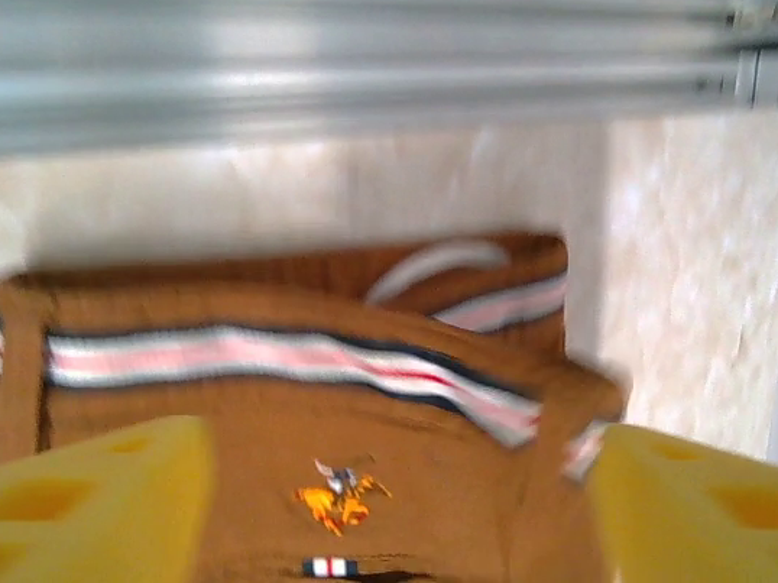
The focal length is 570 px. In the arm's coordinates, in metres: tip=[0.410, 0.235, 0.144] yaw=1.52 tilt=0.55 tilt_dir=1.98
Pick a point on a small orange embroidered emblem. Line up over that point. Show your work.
Small orange embroidered emblem: at (336, 504)
Spot straight below the gripper: (251, 289)
Offset right in the image ≈ 0.028 m
Offset up in the image ≈ -0.090 m
Image right, in the arm's axes = (cos(yaw), sin(yaw)) = (cos(1.52), sin(1.52)) = (0.051, 0.999)
Image up, in the arm's axes = (-sin(yaw), cos(yaw)) = (-0.999, 0.051)
Move = offset right * image right + offset up * image up = 0.028 * (0.051, 0.999) + (-0.090) * (-0.999, 0.051) = (0.091, 0.023) m
New position = tip + move = (0.410, 0.235) + (0.091, 0.023) = (0.501, 0.258) m
Length of the move = sqrt(0.091^2 + 0.023^2) = 0.094 m
Lined up already (within 0.02 m)? 0.094 >= 0.02, so no
